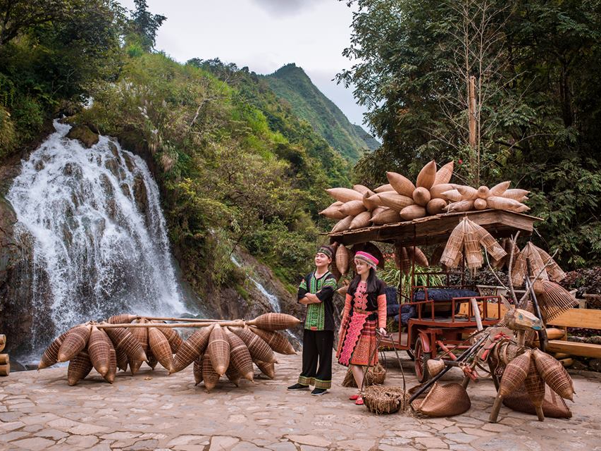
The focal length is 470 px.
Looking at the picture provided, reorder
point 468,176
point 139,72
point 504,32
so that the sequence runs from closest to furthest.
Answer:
point 468,176 < point 504,32 < point 139,72

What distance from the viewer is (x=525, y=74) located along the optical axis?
49.2ft

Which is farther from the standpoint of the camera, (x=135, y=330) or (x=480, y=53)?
(x=480, y=53)

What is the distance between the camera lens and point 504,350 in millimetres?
4575

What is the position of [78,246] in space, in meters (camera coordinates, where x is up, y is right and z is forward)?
(-0.57, -5.84, 12.47)

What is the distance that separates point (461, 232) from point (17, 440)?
4449mm

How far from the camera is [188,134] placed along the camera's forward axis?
719 inches

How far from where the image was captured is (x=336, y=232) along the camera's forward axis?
21.7 ft

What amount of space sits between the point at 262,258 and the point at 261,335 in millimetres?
14452

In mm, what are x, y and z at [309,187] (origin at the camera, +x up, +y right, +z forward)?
(2205, 524, 27251)

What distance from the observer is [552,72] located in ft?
49.6

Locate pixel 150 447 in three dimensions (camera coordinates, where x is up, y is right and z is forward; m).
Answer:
(-1.70, -1.15, 3.65)

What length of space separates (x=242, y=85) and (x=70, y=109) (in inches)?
917

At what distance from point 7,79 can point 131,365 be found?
11.8 metres

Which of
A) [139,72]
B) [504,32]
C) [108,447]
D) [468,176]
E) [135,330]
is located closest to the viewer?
[108,447]

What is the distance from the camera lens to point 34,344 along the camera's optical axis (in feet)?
35.0

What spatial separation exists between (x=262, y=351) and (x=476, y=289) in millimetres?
3823

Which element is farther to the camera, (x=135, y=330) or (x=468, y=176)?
(x=468, y=176)

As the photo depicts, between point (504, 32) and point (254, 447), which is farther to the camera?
point (504, 32)

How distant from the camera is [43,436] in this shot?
3897 mm

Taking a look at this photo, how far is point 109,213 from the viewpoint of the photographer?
554 inches

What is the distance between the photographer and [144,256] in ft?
47.2

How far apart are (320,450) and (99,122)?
15.9m
